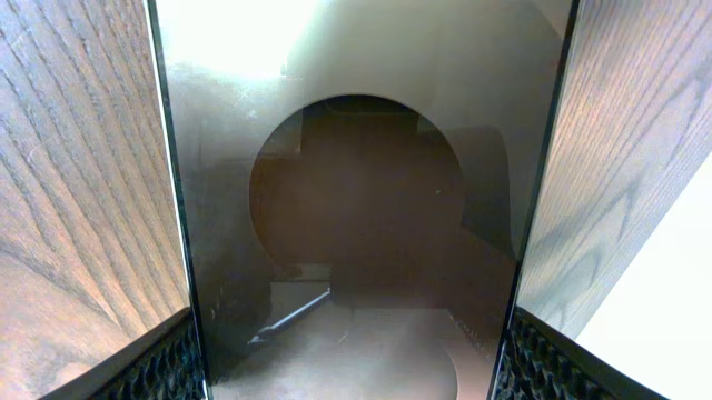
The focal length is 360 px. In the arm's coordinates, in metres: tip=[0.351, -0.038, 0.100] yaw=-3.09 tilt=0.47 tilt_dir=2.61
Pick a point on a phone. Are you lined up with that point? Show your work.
Phone: at (359, 110)
Spot straight below the gripper: (355, 328)
Error right in the image ≈ 0.006 m
Error up in the image ≈ 0.056 m
Image right, in the arm's axes = (cos(yaw), sin(yaw)) = (cos(-3.09), sin(-3.09)) = (-0.999, -0.052)
Image up, in the arm's axes = (-sin(yaw), cos(yaw)) = (0.052, -0.999)
Move = error right × image right + error up × image up = 0.006 × (-0.999, -0.052) + 0.056 × (0.052, -0.999) = (-0.003, -0.056) m
Target = tip + move = (0.351, -0.038) + (-0.003, -0.056) = (0.348, -0.094) m
Length of the move = √((-0.003)² + (-0.056)²) = 0.056 m
Lined up (within 0.02 m)? 0.056 ≥ 0.02, so no
